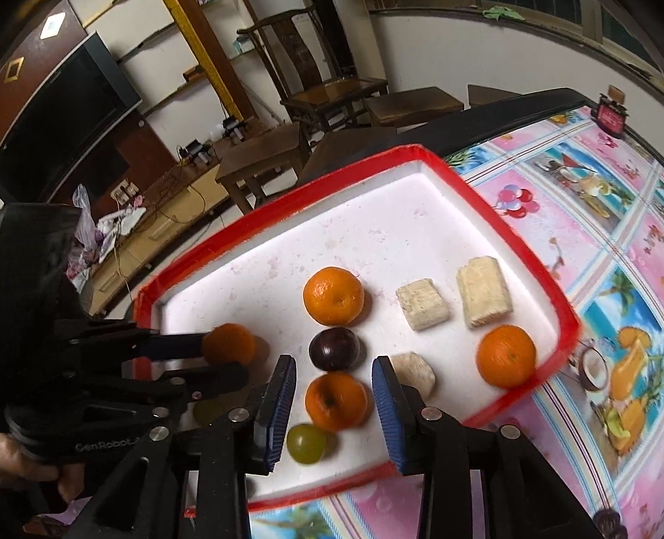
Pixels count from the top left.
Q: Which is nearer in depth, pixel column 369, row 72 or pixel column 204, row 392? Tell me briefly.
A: Pixel column 204, row 392.
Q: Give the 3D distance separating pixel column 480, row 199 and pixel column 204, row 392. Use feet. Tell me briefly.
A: Roughly 0.7 feet in a straight line.
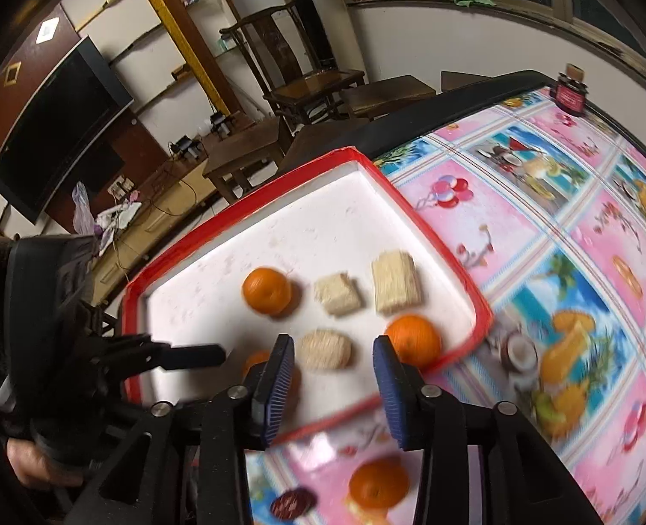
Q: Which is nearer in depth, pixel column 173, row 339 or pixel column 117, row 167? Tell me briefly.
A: Pixel column 173, row 339.
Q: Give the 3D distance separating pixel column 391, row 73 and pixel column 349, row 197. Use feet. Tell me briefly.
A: Roughly 6.1 feet in a straight line.
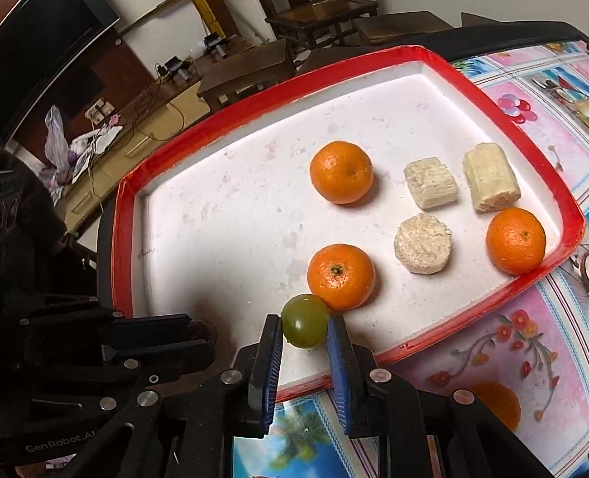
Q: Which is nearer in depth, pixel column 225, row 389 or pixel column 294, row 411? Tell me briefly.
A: Pixel column 225, row 389.
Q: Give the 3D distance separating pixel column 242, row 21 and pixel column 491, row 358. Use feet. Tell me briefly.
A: Roughly 6.8 feet in a straight line.
